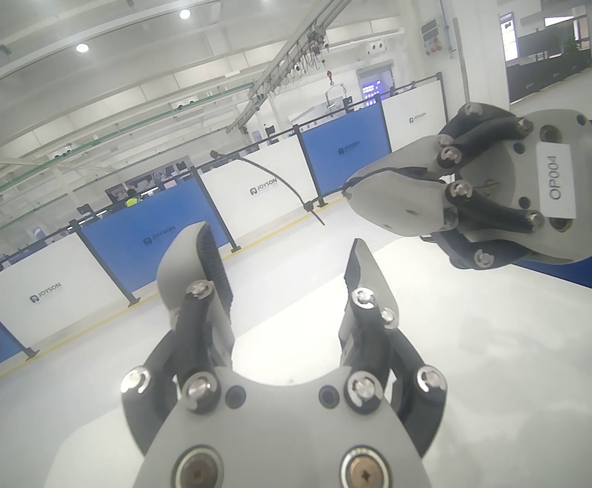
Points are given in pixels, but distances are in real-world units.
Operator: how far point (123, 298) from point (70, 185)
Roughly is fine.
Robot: Approx. 2.9 m.
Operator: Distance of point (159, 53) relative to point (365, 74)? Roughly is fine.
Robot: Approx. 4.1 m.
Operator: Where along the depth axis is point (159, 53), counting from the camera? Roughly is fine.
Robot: Approx. 3.8 m.
